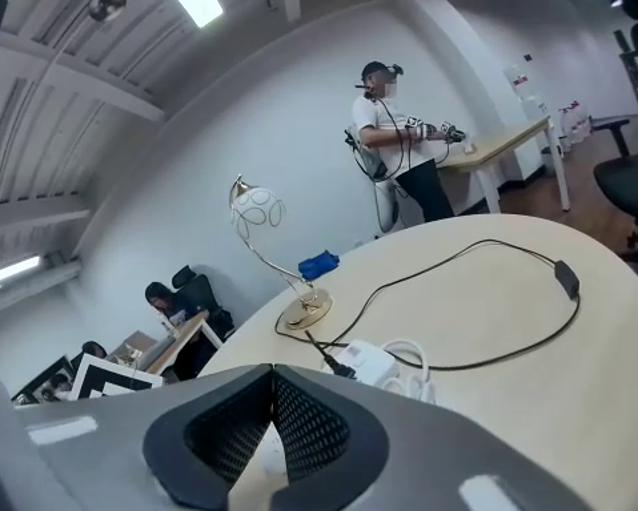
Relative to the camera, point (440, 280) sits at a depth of 38 centimetres.
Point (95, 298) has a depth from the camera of 177 centimetres.
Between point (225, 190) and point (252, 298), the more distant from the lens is point (252, 298).
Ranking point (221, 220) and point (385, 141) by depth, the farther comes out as point (221, 220).
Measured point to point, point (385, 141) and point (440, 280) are 99 centimetres apart.
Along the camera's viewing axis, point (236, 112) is 146 centimetres out.
